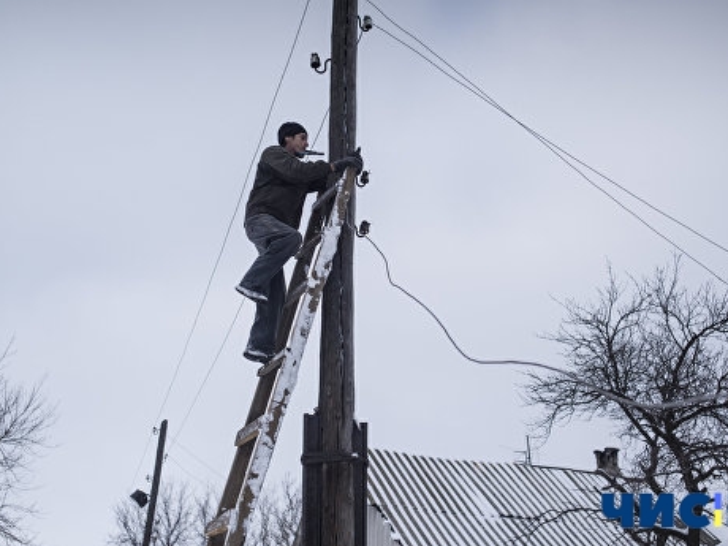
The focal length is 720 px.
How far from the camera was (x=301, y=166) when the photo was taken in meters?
4.82

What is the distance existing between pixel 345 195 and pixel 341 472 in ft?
5.70

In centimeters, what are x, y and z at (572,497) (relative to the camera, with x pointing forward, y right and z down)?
(1768, 507, 548)

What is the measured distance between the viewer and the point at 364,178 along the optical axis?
4966 mm

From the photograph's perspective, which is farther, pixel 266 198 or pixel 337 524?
pixel 266 198

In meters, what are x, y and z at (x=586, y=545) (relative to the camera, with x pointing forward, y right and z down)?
(15.36, 4.71, 5.77)

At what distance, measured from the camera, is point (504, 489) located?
16512mm

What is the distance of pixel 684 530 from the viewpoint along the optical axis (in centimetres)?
1263

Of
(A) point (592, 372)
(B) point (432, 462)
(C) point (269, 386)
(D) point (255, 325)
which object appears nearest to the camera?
(C) point (269, 386)

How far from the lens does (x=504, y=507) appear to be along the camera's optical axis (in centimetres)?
1555

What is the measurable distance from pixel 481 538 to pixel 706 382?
5091 mm

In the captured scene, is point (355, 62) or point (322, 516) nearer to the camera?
point (322, 516)

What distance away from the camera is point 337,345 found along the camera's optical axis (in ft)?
14.6

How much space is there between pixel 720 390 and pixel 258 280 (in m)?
10.8

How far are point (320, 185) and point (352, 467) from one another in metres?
1.99

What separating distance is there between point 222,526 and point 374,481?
37.9ft

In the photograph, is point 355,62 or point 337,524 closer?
point 337,524

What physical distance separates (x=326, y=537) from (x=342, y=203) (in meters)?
2.03

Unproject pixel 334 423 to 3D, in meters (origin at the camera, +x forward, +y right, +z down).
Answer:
(4.29, -0.17, 0.89)

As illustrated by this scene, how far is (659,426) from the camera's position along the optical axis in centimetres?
1271

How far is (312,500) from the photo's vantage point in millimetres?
4226

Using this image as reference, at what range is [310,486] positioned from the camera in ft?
13.9

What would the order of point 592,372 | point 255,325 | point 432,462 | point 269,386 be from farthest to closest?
point 432,462, point 592,372, point 255,325, point 269,386
